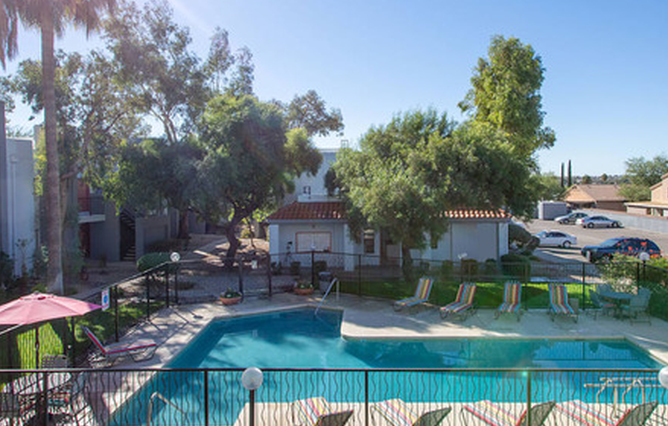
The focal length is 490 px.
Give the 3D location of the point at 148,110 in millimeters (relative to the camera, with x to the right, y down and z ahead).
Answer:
(-9887, -5550, 26637)

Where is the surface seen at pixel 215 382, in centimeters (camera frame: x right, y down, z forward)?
(-255, 368, 1090)

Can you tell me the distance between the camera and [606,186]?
2625 inches

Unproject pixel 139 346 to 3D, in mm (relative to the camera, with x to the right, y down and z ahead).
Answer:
(-4602, 3157, 12047)

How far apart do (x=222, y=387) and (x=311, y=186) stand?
24.1 meters

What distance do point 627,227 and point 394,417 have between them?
47.8 metres

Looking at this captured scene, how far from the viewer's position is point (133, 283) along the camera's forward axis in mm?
21061

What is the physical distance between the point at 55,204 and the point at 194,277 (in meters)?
8.66

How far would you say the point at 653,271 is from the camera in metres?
14.5

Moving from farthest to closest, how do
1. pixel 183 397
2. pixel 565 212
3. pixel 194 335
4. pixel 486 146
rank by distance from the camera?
pixel 565 212, pixel 486 146, pixel 194 335, pixel 183 397

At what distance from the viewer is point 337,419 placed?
22.7 feet

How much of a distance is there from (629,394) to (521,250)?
18639 mm

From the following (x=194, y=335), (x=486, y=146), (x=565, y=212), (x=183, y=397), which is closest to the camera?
(x=183, y=397)

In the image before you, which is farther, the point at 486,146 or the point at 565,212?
the point at 565,212

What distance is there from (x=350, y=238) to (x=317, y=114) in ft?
66.3

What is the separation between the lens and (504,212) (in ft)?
72.0

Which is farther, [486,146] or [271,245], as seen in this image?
[271,245]

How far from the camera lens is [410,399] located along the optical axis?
932 centimetres

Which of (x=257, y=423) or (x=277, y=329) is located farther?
(x=277, y=329)

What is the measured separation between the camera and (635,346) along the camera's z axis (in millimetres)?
12192

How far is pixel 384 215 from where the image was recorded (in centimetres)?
1582

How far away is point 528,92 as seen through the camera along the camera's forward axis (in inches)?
1014

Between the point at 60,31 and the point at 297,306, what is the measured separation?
11420 mm
